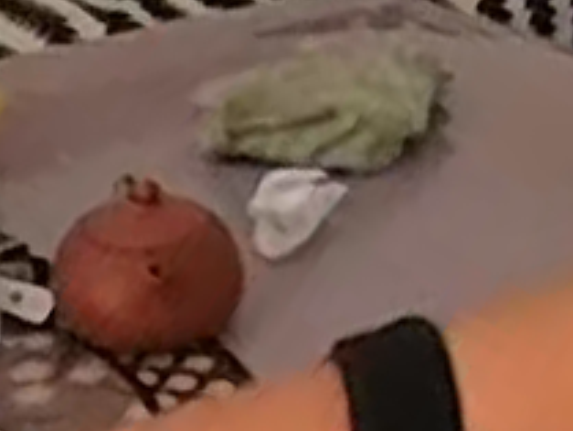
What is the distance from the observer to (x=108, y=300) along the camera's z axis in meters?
0.793

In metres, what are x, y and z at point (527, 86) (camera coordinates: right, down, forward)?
(0.162, -0.087, 1.129)

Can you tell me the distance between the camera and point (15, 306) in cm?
83.7

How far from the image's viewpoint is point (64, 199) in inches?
46.50

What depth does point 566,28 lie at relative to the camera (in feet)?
5.886

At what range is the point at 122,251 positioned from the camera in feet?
2.576

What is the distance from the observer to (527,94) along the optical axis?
112.4 cm

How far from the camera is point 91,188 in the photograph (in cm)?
116.9

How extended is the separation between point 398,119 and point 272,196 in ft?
0.418

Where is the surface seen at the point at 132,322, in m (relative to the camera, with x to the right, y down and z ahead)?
(-0.069, 0.048, 0.788)

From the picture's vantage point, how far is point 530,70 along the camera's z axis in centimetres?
116.6

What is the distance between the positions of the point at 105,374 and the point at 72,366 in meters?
0.020

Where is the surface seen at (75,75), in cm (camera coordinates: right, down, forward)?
(-15.4, -10.4, 127.6)

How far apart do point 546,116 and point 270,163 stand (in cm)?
20.5

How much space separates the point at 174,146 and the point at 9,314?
1.125ft

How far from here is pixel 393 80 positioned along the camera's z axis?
1.057 meters
